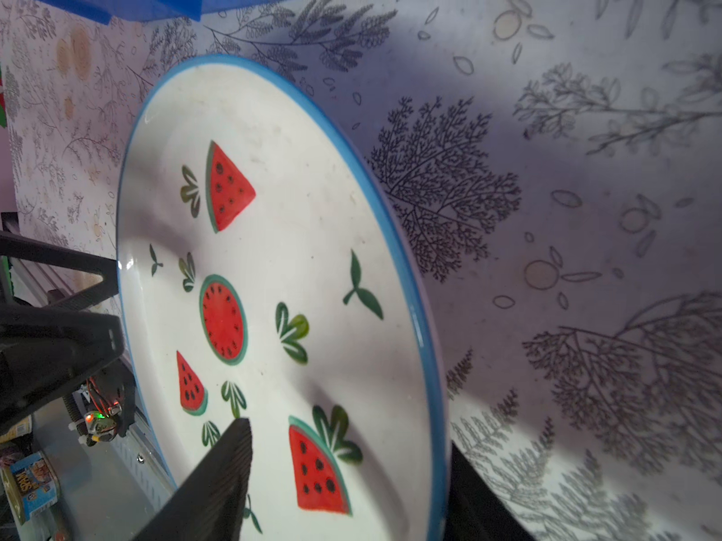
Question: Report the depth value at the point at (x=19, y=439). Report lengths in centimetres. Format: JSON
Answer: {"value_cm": 52.8}

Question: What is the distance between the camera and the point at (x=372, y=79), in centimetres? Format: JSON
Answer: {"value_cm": 11.8}

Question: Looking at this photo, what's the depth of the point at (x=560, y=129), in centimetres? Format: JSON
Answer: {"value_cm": 9.5}

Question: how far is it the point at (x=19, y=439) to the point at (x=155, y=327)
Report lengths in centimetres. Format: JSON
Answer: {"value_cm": 68.1}

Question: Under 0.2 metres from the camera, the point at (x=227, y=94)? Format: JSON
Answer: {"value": true}

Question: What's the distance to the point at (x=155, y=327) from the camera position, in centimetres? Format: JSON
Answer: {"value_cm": 18.2}

